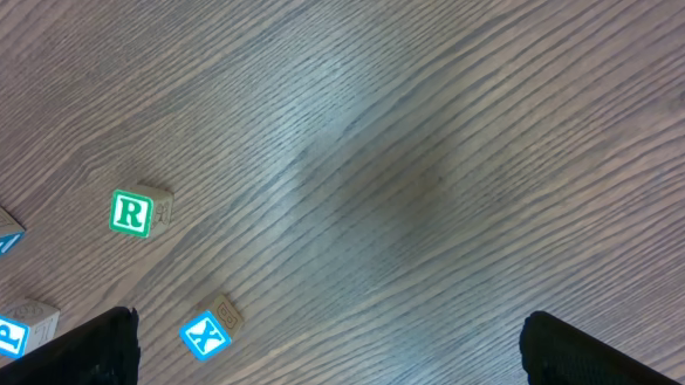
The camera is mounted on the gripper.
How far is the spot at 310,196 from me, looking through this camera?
29.0 cm
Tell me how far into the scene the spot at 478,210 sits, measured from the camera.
28.5 cm
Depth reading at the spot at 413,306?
29.9 cm
